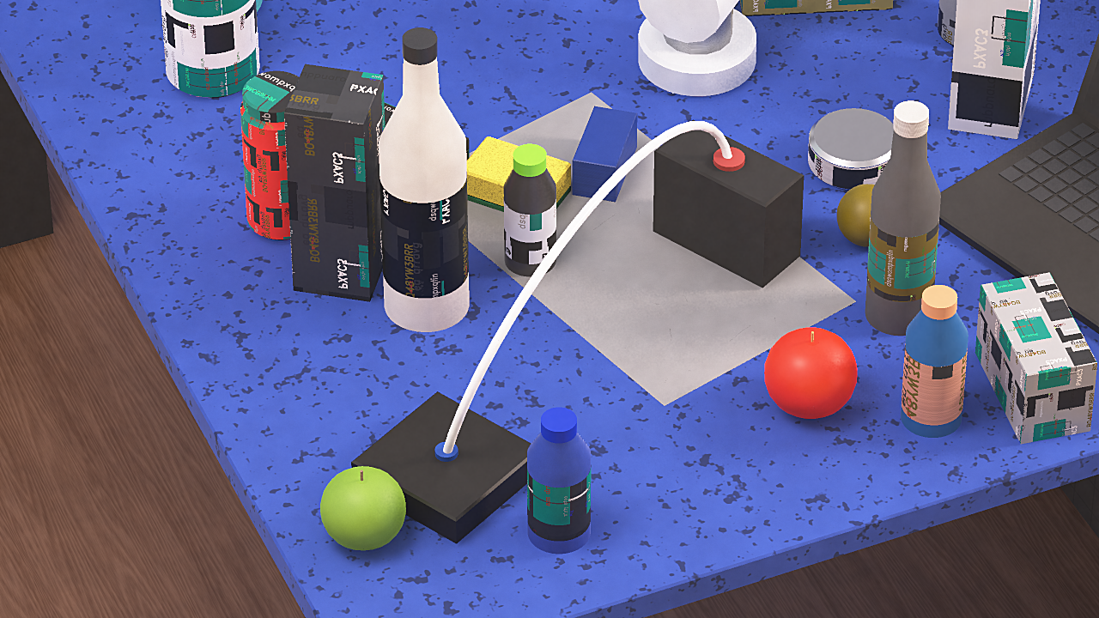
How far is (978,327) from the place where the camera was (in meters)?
4.06

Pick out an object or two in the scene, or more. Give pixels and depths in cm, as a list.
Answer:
- box [1035, 358]: 395.5 cm

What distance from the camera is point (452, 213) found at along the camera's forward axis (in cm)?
402.4

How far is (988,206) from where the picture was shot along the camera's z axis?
4.21 meters

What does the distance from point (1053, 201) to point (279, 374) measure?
0.73 metres

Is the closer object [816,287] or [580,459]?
[580,459]

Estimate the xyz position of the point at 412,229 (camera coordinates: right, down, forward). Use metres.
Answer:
(-0.119, -0.069, 4.025)

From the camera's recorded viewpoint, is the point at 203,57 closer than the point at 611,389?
No

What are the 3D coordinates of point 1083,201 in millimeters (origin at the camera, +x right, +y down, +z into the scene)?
(485, -98, 4215)

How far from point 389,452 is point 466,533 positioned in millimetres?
101

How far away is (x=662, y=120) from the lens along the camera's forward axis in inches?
170.23

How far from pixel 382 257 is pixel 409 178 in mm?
125

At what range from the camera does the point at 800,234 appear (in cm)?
415.8

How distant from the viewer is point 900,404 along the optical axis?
4.03m

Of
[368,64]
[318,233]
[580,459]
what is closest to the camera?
[580,459]

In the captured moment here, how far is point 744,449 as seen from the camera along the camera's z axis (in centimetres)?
398.9

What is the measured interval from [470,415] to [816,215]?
0.43 meters

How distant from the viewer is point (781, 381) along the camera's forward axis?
13.049 ft
